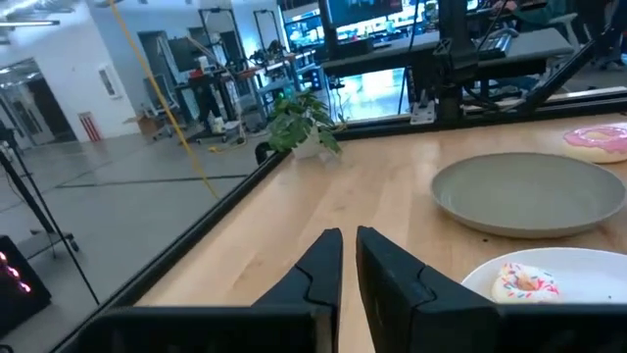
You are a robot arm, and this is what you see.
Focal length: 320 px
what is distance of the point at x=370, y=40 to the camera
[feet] 4.0 ft
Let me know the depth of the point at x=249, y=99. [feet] 13.3 ft
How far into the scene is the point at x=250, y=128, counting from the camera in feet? 13.0 ft
